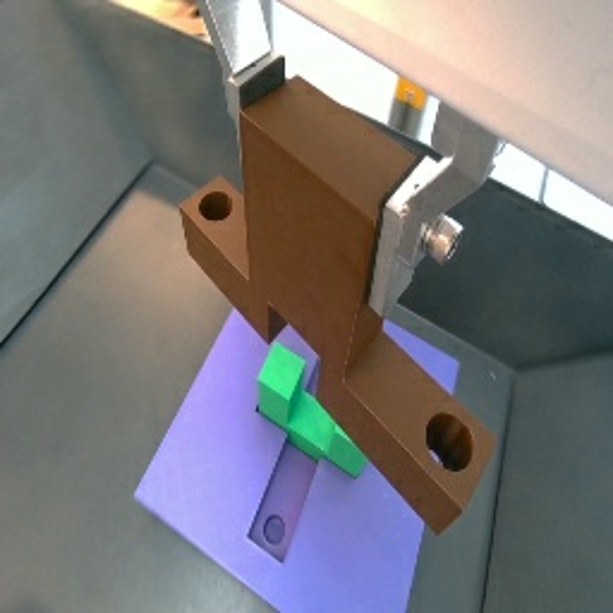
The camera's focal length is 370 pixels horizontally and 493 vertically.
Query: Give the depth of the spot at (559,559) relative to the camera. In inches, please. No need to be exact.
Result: ~13 inches
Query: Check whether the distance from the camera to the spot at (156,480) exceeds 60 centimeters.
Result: no
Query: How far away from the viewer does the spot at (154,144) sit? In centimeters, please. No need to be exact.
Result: ~53 centimeters
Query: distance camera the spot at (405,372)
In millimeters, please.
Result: ~165 millimeters
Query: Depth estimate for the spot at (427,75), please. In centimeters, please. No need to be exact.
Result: ~7 centimeters
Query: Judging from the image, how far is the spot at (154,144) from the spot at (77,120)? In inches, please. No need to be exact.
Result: ~4 inches
